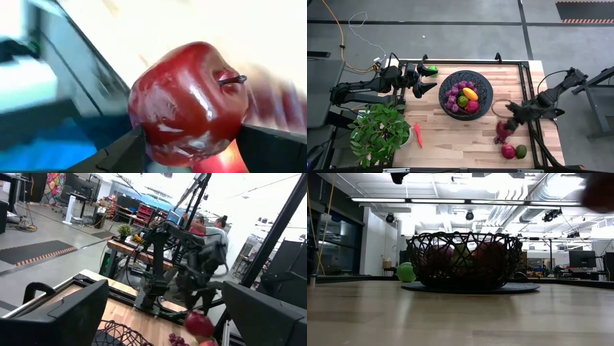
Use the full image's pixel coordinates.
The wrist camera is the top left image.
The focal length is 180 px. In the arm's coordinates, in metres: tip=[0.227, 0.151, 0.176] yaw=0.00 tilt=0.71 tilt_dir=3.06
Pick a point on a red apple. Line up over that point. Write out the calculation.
Red apple: at (187, 103)
Going straight down, the gripper lands at: (191, 132)
Gap right in the image ≈ 0.002 m
Gap up in the image ≈ 0.020 m
Image right, in the arm's axes = (cos(yaw), sin(yaw)) = (cos(0.00), sin(0.00)) = (1.000, 0.000)
Image up, in the arm's axes = (-sin(yaw), cos(yaw)) = (0.000, 1.000)
Move = gap right × image right + gap up × image up = 0.002 × (1.000, 0.000) + 0.020 × (0.000, 1.000) = (0.002, 0.020) m
Target = tip + move = (0.227, 0.151) + (0.002, 0.020) = (0.229, 0.171) m
Distance to move = √(0.002² + 0.020²) = 0.02010 m
Lined up already (within 0.02 m)? 0.02010 ≥ 0.02, so no
